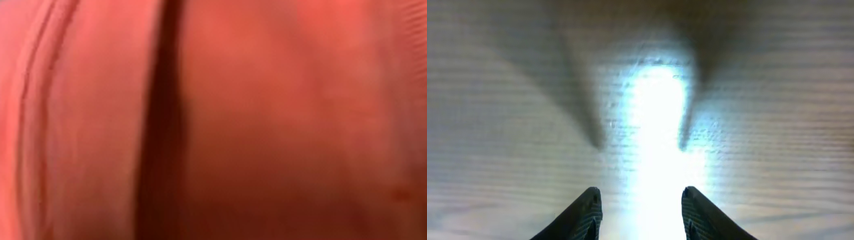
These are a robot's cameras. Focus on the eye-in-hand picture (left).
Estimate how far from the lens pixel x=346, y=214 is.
approx. 9.5 cm
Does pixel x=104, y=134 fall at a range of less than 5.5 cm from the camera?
nope
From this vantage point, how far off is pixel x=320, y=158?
approx. 9.7 cm
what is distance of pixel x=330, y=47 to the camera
approx. 9.9 cm
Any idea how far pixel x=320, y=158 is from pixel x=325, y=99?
approx. 1.1 cm
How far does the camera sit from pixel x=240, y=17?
approx. 10.7 cm
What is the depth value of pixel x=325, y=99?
approx. 9.8 cm
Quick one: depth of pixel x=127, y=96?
approx. 10.6 cm
